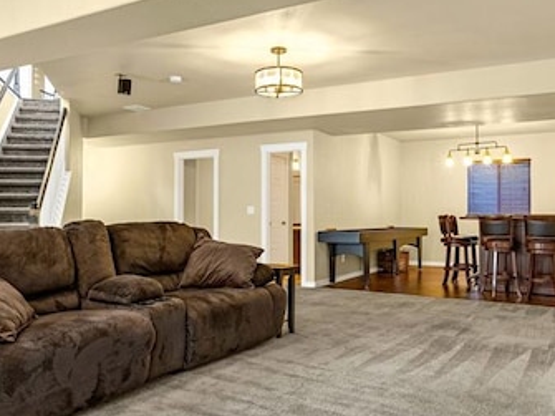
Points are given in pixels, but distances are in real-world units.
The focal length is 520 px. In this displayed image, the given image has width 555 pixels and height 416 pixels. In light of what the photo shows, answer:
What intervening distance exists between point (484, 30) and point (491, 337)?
8.28 feet

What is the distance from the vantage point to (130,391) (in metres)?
2.94

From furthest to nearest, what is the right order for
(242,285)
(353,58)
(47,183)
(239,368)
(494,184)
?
1. (494,184)
2. (47,183)
3. (353,58)
4. (242,285)
5. (239,368)

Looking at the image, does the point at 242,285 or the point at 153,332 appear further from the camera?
the point at 242,285

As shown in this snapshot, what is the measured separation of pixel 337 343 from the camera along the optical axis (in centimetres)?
408

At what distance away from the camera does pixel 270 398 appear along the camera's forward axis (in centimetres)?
285

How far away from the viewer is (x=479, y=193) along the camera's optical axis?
994 cm

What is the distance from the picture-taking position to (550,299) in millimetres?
6194

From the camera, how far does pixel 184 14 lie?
3.16 meters

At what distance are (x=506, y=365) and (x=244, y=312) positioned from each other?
6.06 ft

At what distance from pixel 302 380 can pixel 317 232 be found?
4.40 metres

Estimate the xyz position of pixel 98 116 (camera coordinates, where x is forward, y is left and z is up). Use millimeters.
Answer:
(8083, 2733, 1384)

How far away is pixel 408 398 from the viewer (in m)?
2.84

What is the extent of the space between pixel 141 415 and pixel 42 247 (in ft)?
4.01

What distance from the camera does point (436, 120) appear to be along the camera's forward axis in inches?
263

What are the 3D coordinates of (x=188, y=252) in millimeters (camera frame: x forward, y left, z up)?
(4181, 715, -364)

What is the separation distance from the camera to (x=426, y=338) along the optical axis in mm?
4237

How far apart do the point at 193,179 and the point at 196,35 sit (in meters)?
5.50

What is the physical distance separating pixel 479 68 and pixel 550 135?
192 inches

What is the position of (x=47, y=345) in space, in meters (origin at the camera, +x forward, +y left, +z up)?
(2.46, 1.08, -0.65)

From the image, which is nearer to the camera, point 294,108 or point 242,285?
point 242,285

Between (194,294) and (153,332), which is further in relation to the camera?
(194,294)

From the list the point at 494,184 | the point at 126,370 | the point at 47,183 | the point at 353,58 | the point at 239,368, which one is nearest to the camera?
the point at 126,370
